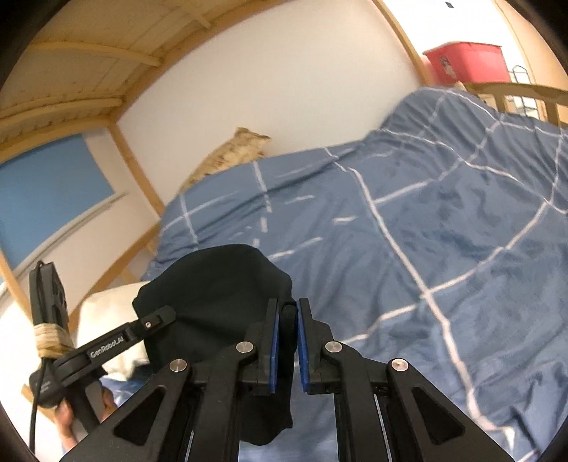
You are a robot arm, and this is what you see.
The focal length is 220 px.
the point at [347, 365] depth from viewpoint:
6.4cm.
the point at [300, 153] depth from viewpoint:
88.9cm.
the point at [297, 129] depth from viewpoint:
104.2cm.
